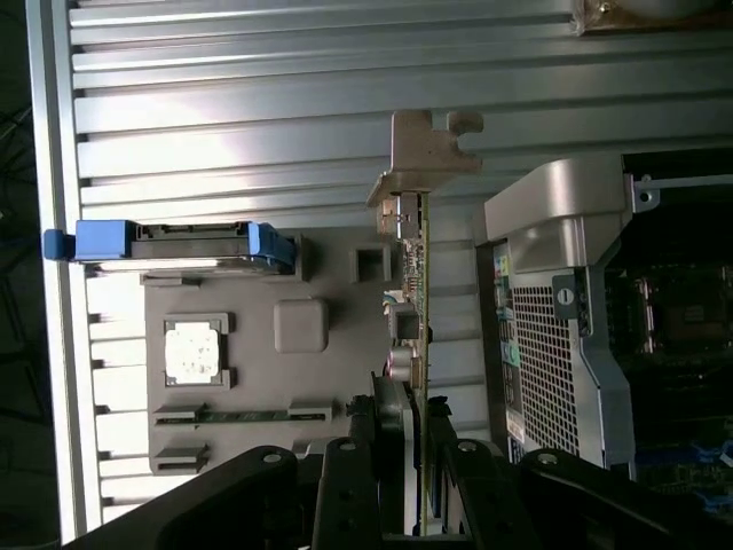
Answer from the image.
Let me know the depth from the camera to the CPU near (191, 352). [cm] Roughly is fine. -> 37 centimetres
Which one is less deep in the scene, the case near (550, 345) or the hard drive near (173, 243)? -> The hard drive
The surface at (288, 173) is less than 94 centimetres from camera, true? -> Yes
